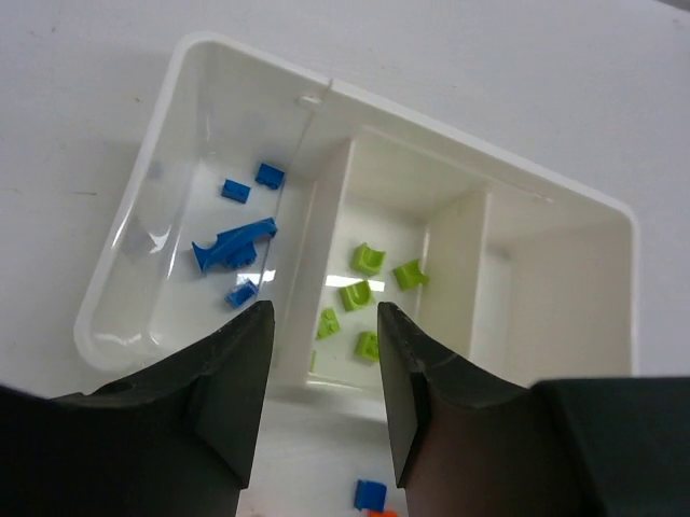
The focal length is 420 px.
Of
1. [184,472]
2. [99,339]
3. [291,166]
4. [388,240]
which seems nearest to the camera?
[184,472]

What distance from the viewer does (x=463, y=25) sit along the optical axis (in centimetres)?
36.0

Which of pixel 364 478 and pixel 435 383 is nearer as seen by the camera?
pixel 435 383

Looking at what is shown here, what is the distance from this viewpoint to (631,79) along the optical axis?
434 millimetres

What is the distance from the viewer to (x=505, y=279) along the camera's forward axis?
319mm

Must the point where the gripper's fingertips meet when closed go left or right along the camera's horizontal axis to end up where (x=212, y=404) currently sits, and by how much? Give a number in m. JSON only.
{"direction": "left", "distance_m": 0.020}

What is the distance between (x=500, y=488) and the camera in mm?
47

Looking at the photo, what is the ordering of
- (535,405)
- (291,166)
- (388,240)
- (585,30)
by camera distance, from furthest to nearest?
(585,30), (388,240), (291,166), (535,405)

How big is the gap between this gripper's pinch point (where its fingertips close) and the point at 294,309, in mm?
94

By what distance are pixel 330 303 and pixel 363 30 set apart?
213mm

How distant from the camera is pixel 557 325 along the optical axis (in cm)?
27.4

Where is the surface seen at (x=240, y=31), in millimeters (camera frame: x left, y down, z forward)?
(72, -158, 284)

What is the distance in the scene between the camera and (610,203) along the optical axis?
0.24 metres

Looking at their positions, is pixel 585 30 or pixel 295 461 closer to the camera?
pixel 295 461

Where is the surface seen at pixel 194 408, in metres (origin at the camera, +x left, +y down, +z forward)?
(0.026, 0.024, 0.070)

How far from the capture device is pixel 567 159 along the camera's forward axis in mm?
376

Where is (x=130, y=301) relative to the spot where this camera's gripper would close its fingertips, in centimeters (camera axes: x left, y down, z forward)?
(9.2, 0.0, 4.1)

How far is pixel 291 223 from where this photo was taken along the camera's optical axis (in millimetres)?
267

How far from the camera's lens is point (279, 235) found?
0.862ft

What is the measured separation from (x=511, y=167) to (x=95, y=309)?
0.20 meters

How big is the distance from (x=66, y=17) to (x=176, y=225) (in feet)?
0.46

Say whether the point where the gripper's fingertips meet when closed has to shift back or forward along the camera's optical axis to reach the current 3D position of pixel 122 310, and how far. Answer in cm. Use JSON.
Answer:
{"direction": "forward", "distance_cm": 2.9}

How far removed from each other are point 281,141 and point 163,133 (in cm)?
8.0

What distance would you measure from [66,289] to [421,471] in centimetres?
21.7

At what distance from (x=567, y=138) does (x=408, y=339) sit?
0.36 m

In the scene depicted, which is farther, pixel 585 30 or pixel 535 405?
pixel 585 30

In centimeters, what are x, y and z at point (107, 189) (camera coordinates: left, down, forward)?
(13.5, -4.3, 23.6)
